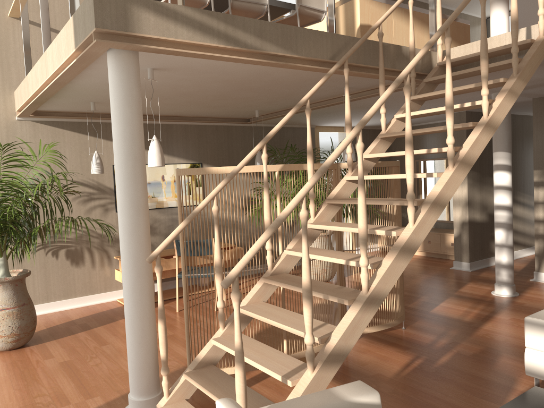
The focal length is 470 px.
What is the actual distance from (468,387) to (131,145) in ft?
9.36

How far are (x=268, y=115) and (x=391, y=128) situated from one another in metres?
3.14

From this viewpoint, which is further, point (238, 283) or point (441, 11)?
point (441, 11)

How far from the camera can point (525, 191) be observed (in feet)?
26.1

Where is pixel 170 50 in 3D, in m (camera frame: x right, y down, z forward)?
(-0.66, -0.99, 3.05)

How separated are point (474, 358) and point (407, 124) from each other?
217 centimetres

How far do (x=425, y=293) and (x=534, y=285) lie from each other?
1464 mm

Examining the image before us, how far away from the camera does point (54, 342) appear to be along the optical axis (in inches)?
185

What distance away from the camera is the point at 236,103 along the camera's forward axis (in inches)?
231

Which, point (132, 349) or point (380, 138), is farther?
point (380, 138)

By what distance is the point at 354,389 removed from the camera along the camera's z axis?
2121 mm

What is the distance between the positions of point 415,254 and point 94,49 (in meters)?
6.99

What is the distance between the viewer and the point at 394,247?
2809mm

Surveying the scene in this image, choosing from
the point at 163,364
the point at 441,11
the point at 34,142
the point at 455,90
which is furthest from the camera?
the point at 34,142

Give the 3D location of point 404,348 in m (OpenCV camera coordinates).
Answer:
(1.15, 1.26, 4.10)

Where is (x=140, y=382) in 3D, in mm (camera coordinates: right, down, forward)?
(-871, 1185, 3122)

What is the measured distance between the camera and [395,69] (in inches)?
170

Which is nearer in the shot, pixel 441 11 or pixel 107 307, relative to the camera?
pixel 441 11

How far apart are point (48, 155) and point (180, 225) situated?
3657 mm

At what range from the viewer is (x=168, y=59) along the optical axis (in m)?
3.57

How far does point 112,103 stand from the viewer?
120 inches

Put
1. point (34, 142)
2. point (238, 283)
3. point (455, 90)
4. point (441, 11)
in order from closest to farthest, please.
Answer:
point (238, 283), point (455, 90), point (441, 11), point (34, 142)

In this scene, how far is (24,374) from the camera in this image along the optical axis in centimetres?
394
